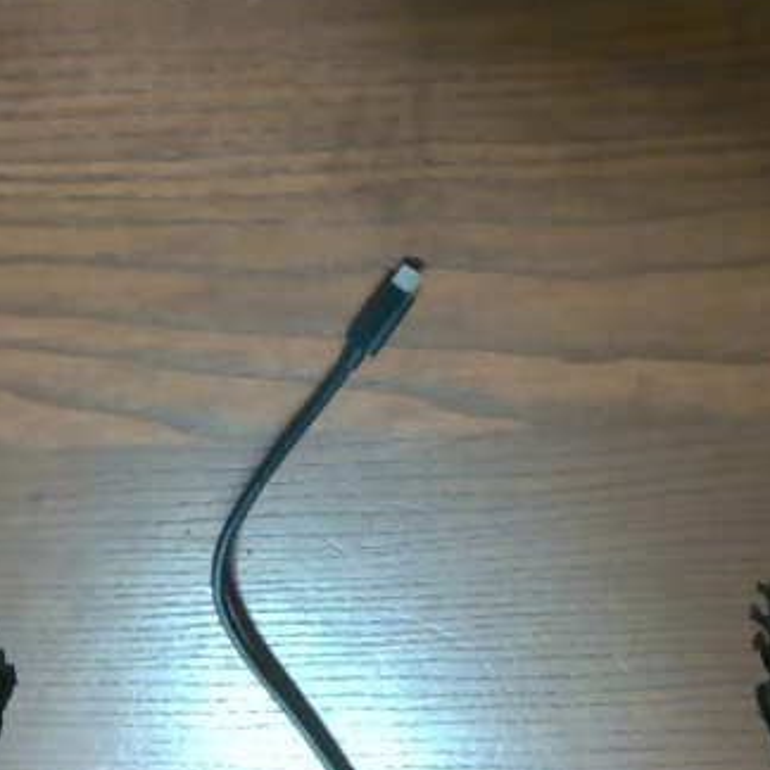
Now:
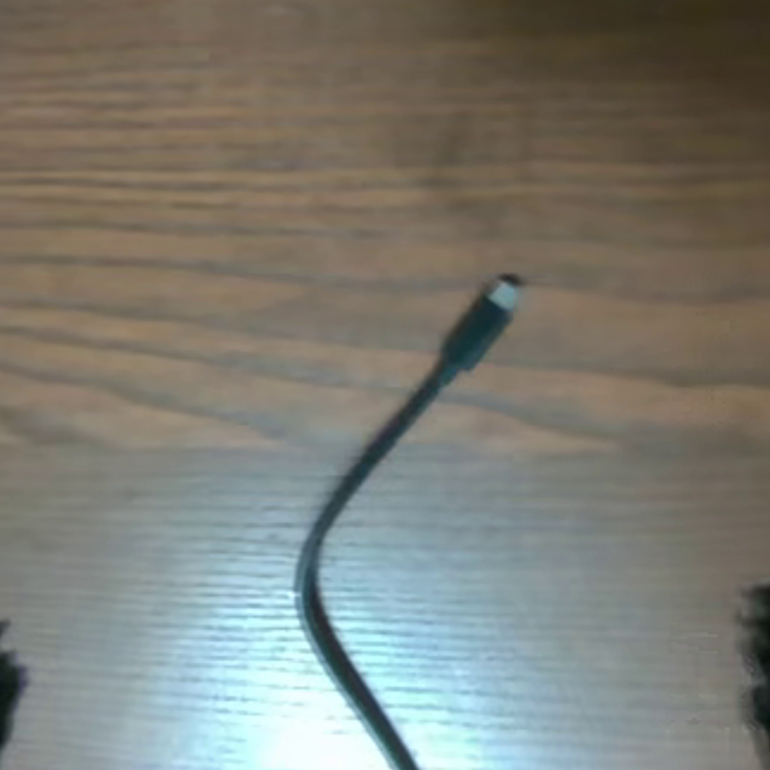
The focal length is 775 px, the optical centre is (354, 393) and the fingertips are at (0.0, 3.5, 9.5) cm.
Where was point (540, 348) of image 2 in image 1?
[444, 329]
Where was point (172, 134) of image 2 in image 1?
[62, 124]
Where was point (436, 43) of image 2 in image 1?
[328, 27]
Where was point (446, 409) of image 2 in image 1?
[353, 395]
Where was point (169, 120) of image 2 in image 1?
[59, 109]
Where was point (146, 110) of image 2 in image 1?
[34, 100]
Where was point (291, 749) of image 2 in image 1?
[216, 747]
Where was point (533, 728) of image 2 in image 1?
[456, 707]
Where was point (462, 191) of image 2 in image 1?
[361, 175]
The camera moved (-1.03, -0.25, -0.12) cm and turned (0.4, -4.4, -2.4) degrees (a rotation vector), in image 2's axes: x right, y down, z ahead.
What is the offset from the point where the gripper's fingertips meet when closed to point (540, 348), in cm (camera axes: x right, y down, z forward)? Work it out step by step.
In image 1: (444, 329)
Lens distortion: small
With the camera's turn undone = (444, 329) rotated by (-0.4, 4.4, 2.4) degrees = (507, 339)
Parallax in x = 507 - 540 = -33 px
Pixels from centre = 507 - 354 = 153 px
Depth = (focal length · move right - pixels from centre · move ahead) / parallax = (775 · (-1.03) - 153 · (-0.12)) / (-33) = (-798.25 - (-18.36)) / (-33) = -779.89 / (-33) = 23.6 cm
Right of the camera = (x - centre x) · depth / focal length = (540 - 354) · 23.6 / 775 = 5.7 cm
Down from the camera = (y - centre y) · depth / focal length = (348 - 393) · 23.6 / 775 = -1.4 cm
Offset = (right, down, depth) - fingertips = (5.7, -1.4, 23.6) - (0.0, 3.5, 9.5) = (5.7, -4.9, 14.1) cm
Would the fingertips close on that exact spot? no
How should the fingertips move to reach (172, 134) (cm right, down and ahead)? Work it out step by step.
In image 1: (62, 124)
Lens distortion: small
With the camera's turn undone = (62, 124) rotated by (-0.4, 4.4, 2.4) degrees = (140, 126)
Parallax in x = 140 - 172 = -32 px
Pixels from centre = 140 - 354 = -214 px
Depth = (focal length · move right - pixels from centre · move ahead) / parallax = (775 · (-1.03) - (-214) · (-0.12)) / (-32) = (-798.25 - 25.68) / (-32) = -823.93 / (-32) = 25.7 cm
Right of the camera = (x - centre x) · depth / focal length = (172 - 354) · 25.7 / 775 = -6.0 cm
Down from the camera = (y - centre y) · depth / focal length = (134 - 393) · 25.7 / 775 = -8.6 cm
Offset = (right, down, depth) - fingertips = (-6.0, -8.6, 25.7) - (0.0, 3.5, 9.5) = (-6.0, -12.1, 16.2) cm
Would the fingertips close on that exact spot? no
